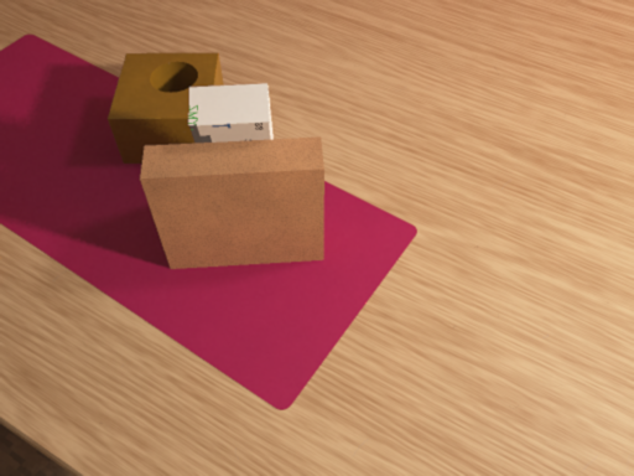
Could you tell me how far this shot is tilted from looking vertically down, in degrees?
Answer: 37 deg.
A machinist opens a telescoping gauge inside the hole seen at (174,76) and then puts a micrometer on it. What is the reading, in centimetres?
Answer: 5 centimeters.
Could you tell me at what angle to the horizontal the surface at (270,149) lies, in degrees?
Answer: 0 deg.
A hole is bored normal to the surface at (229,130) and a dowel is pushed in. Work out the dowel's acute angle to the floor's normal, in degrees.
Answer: 74 deg.
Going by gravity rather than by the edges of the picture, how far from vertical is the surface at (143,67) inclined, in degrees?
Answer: 90 deg.
